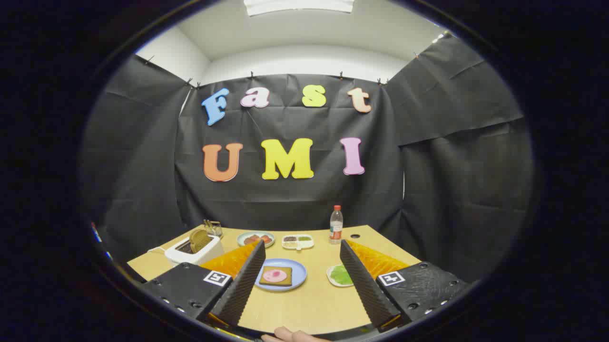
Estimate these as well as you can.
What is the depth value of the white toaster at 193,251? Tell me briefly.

29.1 cm, roughly.

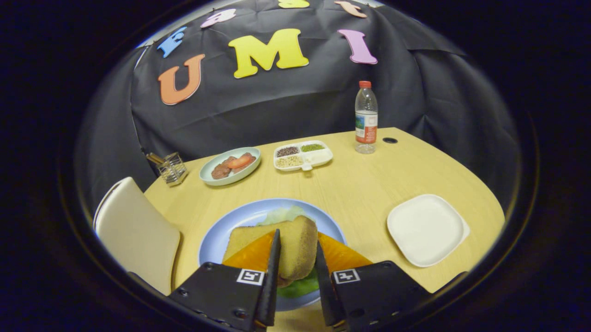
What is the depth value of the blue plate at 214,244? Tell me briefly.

16.9 cm, roughly.

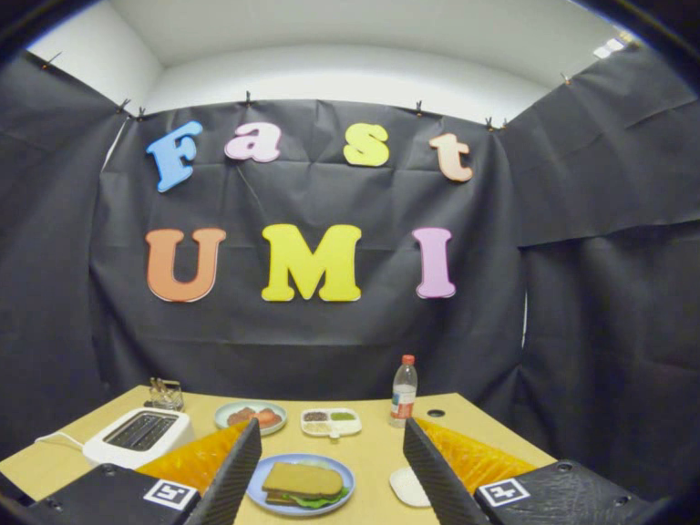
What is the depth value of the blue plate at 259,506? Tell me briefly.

28.6 cm, roughly.

